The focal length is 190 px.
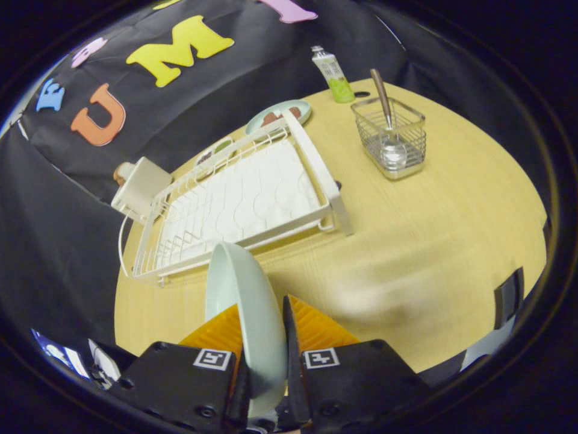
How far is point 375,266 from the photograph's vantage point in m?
0.208

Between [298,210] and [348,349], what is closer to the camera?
[348,349]

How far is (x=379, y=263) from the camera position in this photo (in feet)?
0.681

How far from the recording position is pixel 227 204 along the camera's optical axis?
14.64 inches

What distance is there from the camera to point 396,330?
152 mm

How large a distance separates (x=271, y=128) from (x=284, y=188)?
144 mm

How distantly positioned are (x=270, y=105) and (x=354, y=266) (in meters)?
0.738

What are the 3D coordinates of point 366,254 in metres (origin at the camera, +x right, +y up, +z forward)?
(0.096, -0.051, 0.220)

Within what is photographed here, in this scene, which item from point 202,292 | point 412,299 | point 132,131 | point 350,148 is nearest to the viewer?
point 412,299

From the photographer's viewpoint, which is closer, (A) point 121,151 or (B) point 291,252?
(B) point 291,252

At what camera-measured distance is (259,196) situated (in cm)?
34.7

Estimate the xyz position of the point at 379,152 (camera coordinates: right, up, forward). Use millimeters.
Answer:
(133, 107, 246)

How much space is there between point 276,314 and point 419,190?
26.4cm

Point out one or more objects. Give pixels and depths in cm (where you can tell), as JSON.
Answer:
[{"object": "pale plate", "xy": [244, 307], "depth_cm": 8.9}, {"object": "wire basket", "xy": [390, 141]}, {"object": "green tube", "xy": [334, 75]}, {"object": "wide yellow table", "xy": [421, 241], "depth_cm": 19.7}, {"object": "spoon", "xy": [384, 105], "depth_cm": 21.8}, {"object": "white dish rack", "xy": [241, 205], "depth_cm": 35.4}]

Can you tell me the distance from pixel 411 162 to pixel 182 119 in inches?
30.90

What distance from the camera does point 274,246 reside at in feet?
0.918

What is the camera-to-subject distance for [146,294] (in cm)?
34.8

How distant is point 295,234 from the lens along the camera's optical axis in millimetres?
278
